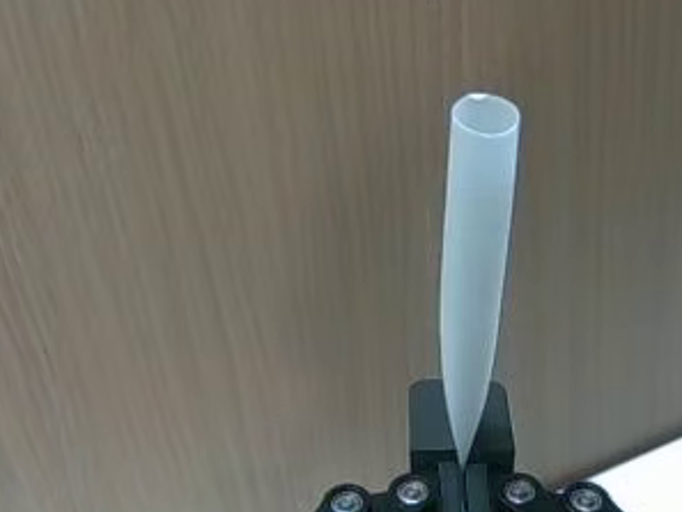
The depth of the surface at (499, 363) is 42.2 centimeters.
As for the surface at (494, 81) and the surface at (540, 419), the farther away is the surface at (540, 419).
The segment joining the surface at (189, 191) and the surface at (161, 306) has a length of 4.6 centimeters.
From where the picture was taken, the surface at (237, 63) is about 31.0 centimeters away.
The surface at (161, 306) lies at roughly 34.1 centimeters from the camera.
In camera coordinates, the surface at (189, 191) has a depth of 32.5 centimeters.
